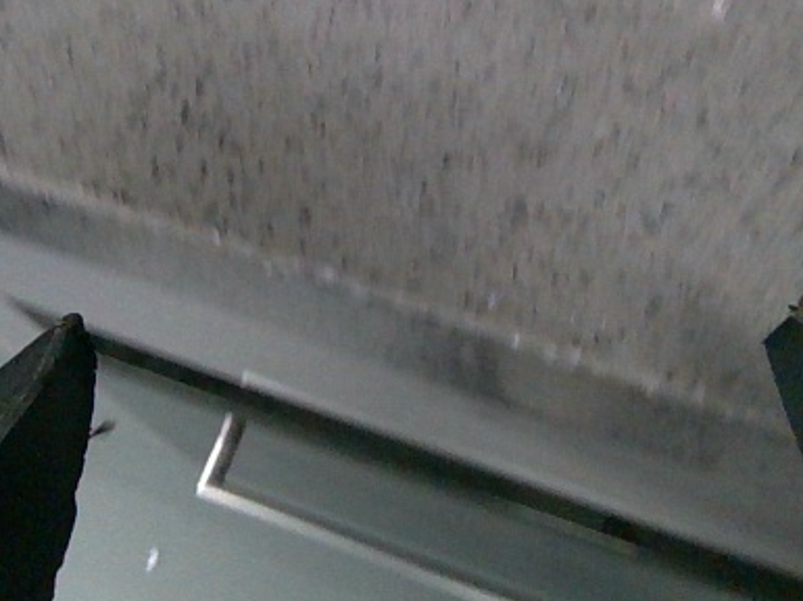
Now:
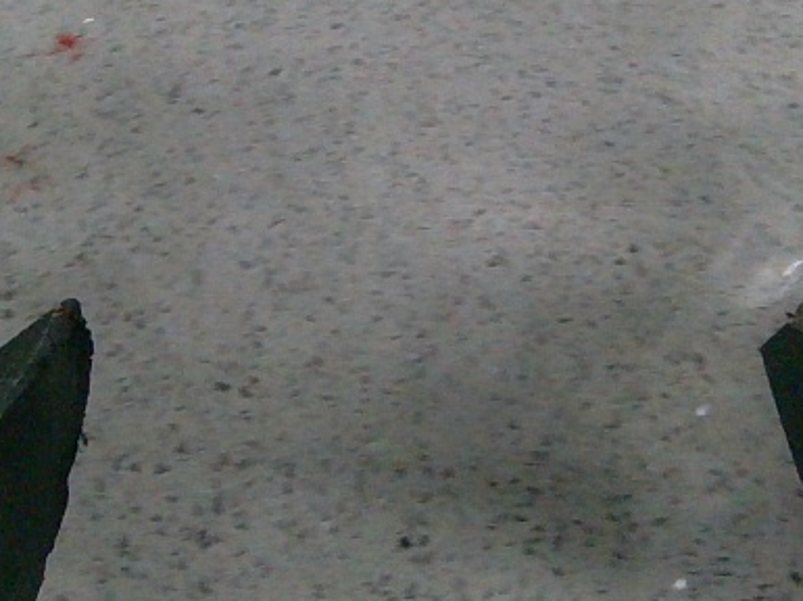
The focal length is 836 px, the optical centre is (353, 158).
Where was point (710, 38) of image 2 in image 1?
out of view
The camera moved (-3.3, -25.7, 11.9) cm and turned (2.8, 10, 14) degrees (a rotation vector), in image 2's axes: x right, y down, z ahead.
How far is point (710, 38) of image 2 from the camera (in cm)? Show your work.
Same point in image 1: out of view, so can't triangulate
Depth by eye: about 25.1 cm
